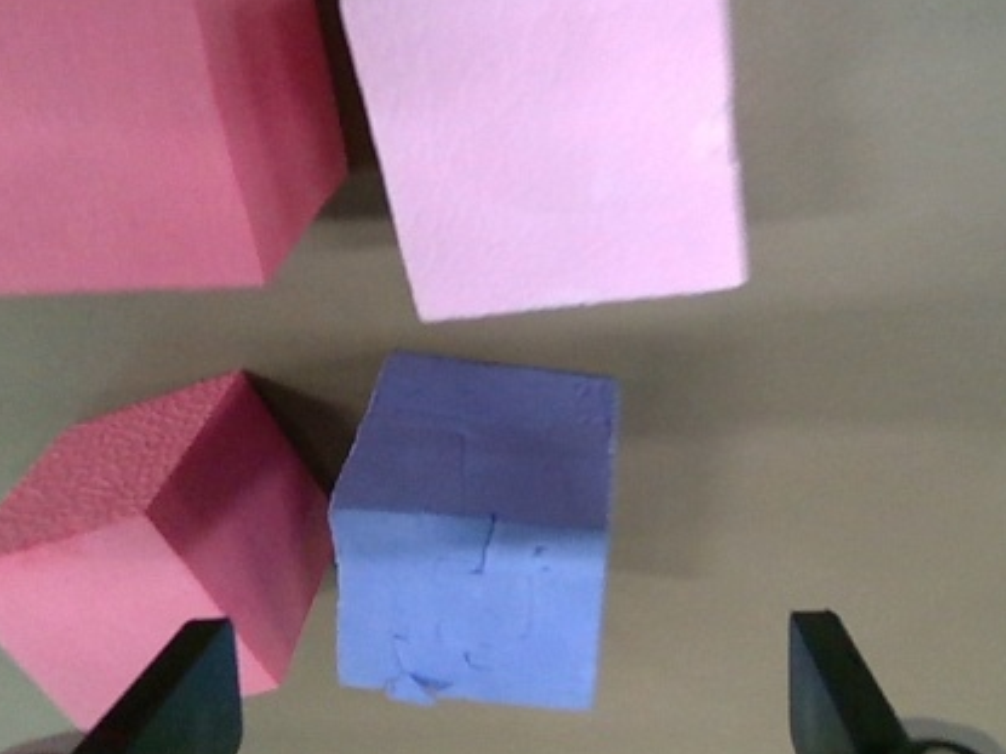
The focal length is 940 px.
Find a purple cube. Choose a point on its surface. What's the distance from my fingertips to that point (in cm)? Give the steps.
Where the fingertips would meet: at (515, 626), depth ≈ 16.4 cm
Purple cube: at (471, 532), depth ≈ 20.0 cm
Ahead = object depth − fingertip depth = 20.0 − 16.4 = 3.6 cm
Right of the fingertips ≈ -1.2 cm
Down from the fingertips ≈ -0.7 cm
Total distance = √(ahead² + right² + down²) = √(3.6² + (-1.2)² + (-0.7)²) = 3.9 cm
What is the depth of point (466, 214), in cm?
16.0
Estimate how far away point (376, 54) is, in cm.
14.8
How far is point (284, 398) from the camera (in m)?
0.26
